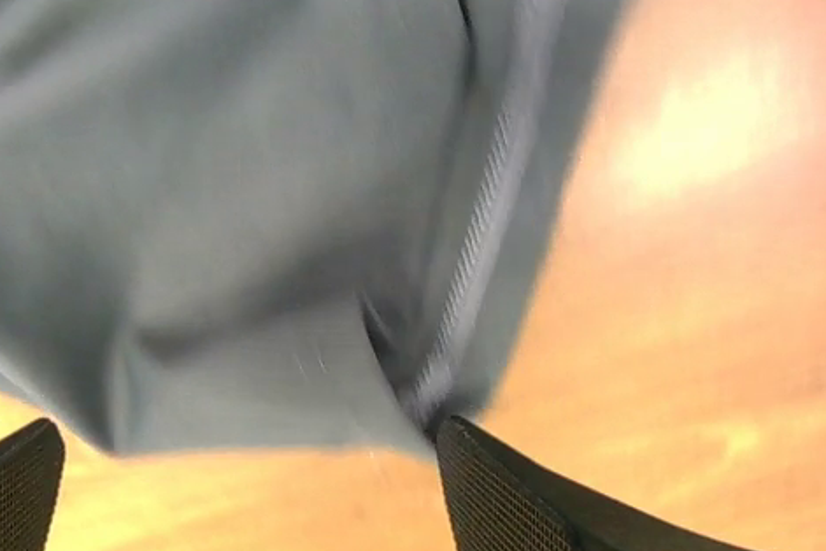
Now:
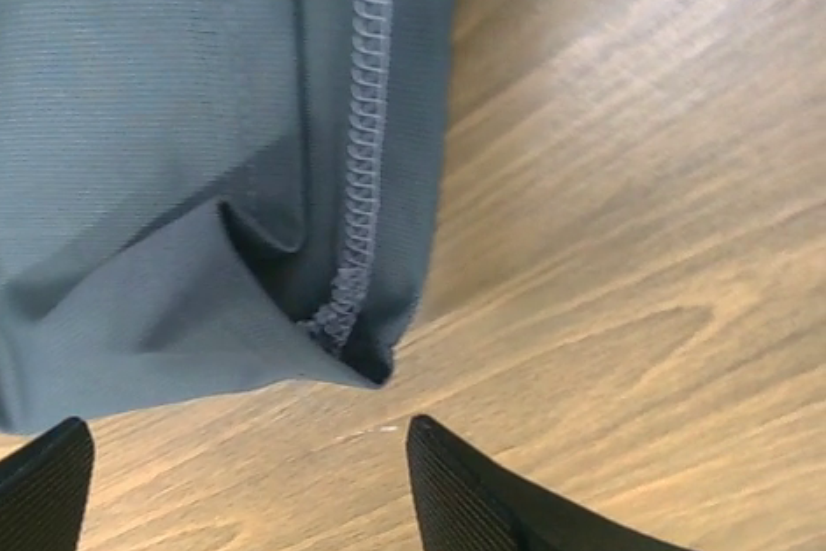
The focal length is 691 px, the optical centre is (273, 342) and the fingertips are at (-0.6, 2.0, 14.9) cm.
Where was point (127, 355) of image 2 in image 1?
[238, 401]
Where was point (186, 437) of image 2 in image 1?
[256, 483]
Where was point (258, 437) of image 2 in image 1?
[320, 492]
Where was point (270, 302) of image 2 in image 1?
[376, 381]
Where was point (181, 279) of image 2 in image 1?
[299, 350]
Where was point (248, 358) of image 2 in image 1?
[345, 420]
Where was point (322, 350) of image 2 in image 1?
[408, 422]
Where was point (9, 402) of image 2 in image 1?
[116, 425]
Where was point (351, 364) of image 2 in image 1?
[428, 435]
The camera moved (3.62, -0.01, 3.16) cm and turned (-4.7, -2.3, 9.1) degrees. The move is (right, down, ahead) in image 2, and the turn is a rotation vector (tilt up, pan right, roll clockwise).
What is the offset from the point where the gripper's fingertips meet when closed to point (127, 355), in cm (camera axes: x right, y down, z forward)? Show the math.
Match in image 1: (238, 401)
Lens distortion: small
Without the rotation = (238, 401) rotated by (4.7, 2.3, -9.1) degrees = (271, 347)
Shift in x = 271 - 127 = 144 px
Pixels from centre = 271 - 273 = -2 px
Depth = (focal length · move right - pixels from centre · move ahead) / shift = (691 · 3.62 - (-2) · 3.16) / 144 = (2501.42 - (-6.32)) / 144 = 2507.74 / 144 = 17.4 cm
Right of the camera = (x - centre x) · depth / focal length = (127 - 273) · 17.4 / 691 = -3.7 cm
Down from the camera = (y - centre y) · depth / focal length = (355 - 342) · 17.4 / 691 = 0.3 cm
From the fingertips = (right, down, depth) - fingertips = (-3.7, 0.3, 17.4) - (-0.6, 2.0, 14.9) = (-3.1, -1.7, 2.5) cm
Between the fingers? no
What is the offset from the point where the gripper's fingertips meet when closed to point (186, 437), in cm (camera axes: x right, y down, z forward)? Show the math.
Match in image 1: (256, 483)
Lens distortion: small
Without the rotation = (256, 483) rotated by (4.7, 2.3, -9.1) degrees = (301, 424)
Shift in x = 301 - 186 = 115 px
Pixels from centre = 301 - 273 = 28 px
Depth = (focal length · move right - pixels from centre · move ahead) / shift = (691 · 3.62 - 28 · 3.16) / 115 = (2501.42 - 88.48) / 115 = 2412.94 / 115 = 21.0 cm
Right of the camera = (x - centre x) · depth / focal length = (186 - 273) · 21.0 / 691 = -2.6 cm
Down from the camera = (y - centre y) · depth / focal length = (437 - 342) · 21.0 / 691 = 2.9 cm
From the fingertips = (right, down, depth) - fingertips = (-2.6, 2.9, 21.0) - (-0.6, 2.0, 14.9) = (-2.0, 0.9, 6.1) cm
Between the fingers? no
